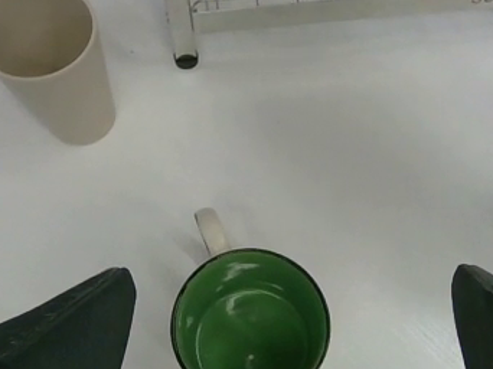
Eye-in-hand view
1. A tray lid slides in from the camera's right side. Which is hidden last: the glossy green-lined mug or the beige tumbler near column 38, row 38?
the beige tumbler
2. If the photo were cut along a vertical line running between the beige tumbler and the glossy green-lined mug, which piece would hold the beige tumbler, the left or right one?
left
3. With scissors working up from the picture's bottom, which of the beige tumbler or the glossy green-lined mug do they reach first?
the glossy green-lined mug
